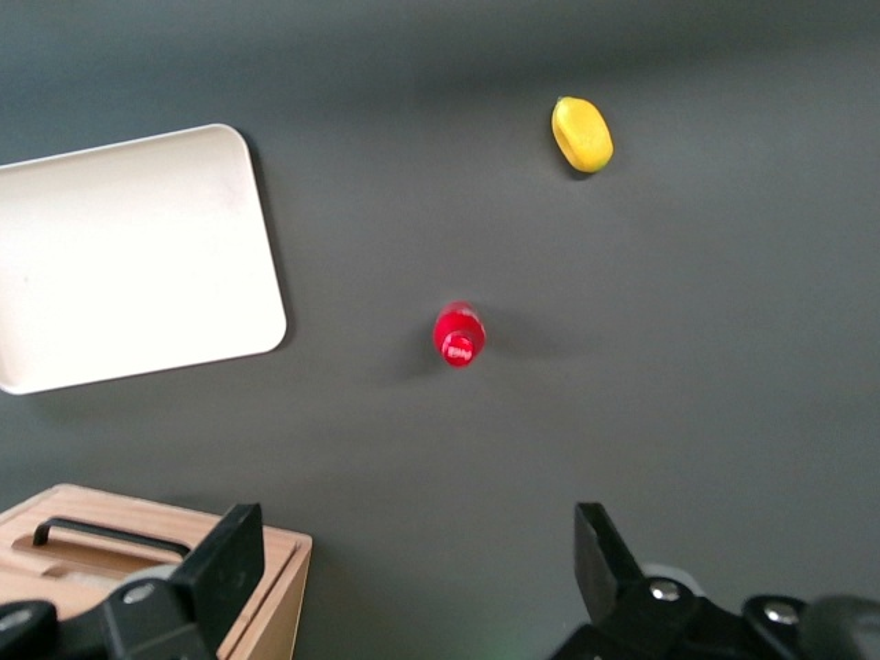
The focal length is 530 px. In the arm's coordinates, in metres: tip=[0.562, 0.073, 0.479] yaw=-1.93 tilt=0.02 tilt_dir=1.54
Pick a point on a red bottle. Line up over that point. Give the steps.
Red bottle: at (459, 333)
Where the gripper would land: (442, 345)
Offset right in the picture ≈ 0.015 m
Offset up in the picture ≈ 0.010 m
Picture right, in the arm's axes = (cos(yaw), sin(yaw)) = (cos(-1.93), sin(-1.93)) = (-0.352, -0.936)
Picture up, in the arm's axes = (-sin(yaw), cos(yaw)) = (0.936, -0.352)
Move = offset right × picture right + offset up × picture up = 0.015 × (-0.352, -0.936) + 0.010 × (0.936, -0.352) = (0.004, -0.018) m
Target = tip + move = (0.562, 0.073) + (0.004, -0.018) = (0.566, 0.055) m
Length of the move = √(0.004² + (-0.018)²) = 0.018 m
Lined up before moving (within 0.02 m)? 0.018 < 0.02, so yes
